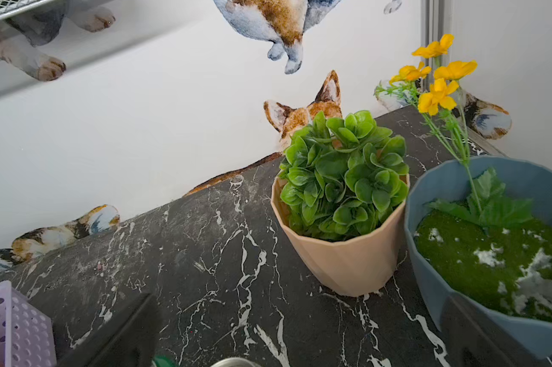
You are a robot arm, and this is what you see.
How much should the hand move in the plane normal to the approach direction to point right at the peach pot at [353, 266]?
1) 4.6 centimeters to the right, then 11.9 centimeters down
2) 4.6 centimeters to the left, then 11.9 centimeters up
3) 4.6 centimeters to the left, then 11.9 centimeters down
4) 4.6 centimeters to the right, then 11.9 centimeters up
1) 4.6 centimeters to the right, then 11.9 centimeters down
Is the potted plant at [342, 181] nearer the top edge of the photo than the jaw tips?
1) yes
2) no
1) yes
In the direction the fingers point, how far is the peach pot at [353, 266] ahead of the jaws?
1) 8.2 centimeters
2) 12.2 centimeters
2) 12.2 centimeters
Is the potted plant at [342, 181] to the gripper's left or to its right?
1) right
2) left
1) right
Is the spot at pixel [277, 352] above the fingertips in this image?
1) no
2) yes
1) no
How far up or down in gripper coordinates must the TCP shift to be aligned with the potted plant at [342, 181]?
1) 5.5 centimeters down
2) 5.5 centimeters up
1) 5.5 centimeters down
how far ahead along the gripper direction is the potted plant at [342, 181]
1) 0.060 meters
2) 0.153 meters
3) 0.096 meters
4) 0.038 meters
2) 0.153 meters
